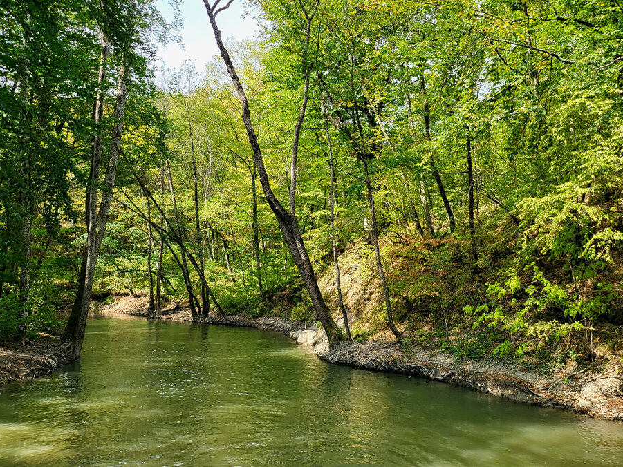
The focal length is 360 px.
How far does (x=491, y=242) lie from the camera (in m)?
10.4

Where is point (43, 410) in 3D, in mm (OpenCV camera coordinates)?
(-4622, 3063, 6630)

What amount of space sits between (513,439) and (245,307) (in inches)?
818

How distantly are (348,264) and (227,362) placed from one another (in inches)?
282

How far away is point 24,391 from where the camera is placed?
784 cm

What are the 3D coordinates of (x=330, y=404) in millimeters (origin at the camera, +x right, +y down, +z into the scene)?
(390, 3400, 7231)

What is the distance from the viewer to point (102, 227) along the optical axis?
1112 centimetres

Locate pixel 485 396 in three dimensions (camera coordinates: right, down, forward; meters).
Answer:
(3.69, 3.47, 7.51)

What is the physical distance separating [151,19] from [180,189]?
23.5 meters

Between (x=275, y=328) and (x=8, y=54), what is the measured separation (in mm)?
15928

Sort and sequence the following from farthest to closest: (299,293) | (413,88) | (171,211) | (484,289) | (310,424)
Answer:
(171,211)
(299,293)
(413,88)
(484,289)
(310,424)

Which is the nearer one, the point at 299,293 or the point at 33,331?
the point at 33,331

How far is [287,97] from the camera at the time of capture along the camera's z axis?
13.9 m

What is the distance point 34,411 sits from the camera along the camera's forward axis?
258 inches

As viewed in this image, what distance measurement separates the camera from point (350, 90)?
1209 cm

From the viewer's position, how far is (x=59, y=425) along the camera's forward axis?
5.86 metres

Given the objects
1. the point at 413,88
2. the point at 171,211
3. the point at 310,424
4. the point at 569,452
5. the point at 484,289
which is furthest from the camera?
the point at 171,211

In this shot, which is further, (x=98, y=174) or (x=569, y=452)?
(x=98, y=174)

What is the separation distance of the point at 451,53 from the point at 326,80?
6107 millimetres

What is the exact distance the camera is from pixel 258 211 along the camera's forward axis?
2215 cm

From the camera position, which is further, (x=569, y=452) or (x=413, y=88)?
(x=413, y=88)

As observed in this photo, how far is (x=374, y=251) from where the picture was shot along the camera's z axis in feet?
41.3

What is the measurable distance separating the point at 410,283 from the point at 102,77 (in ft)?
35.2
